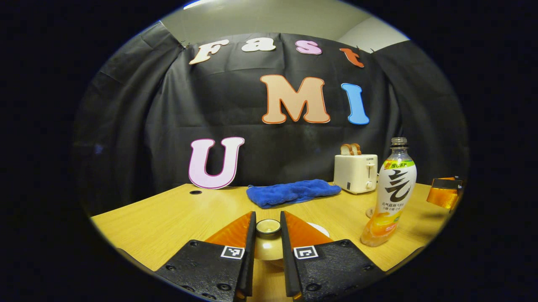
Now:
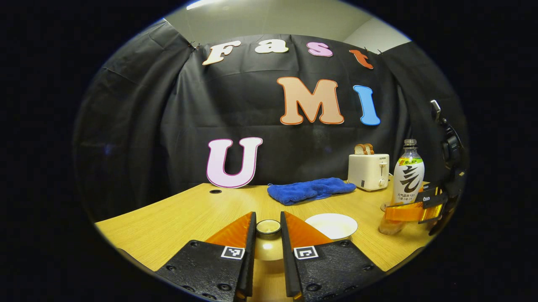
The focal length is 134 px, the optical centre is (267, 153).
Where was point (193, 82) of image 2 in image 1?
[179, 82]
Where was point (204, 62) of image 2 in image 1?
[191, 61]
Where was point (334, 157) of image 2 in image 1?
[319, 157]
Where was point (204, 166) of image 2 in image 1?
[186, 166]
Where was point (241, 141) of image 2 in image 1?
[223, 141]
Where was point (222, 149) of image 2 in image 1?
[205, 149]
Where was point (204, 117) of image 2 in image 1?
[188, 116]
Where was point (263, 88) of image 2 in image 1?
[247, 86]
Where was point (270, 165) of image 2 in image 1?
[252, 166]
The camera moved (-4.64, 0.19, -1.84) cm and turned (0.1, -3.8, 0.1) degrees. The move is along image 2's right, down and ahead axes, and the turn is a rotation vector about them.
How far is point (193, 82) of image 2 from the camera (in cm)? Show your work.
Match in image 1: (179, 82)
Lens distortion: too large to triangulate
Depth ≈ 66.0 cm
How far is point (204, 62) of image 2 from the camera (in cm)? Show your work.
Match in image 1: (191, 61)
Lens distortion: too large to triangulate
Depth ≈ 69.0 cm
